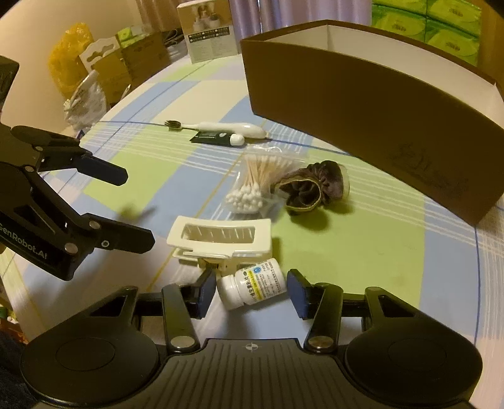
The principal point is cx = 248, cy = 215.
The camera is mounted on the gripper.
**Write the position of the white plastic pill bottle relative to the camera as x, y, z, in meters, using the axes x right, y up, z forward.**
(0.004, -0.045, 0.155)

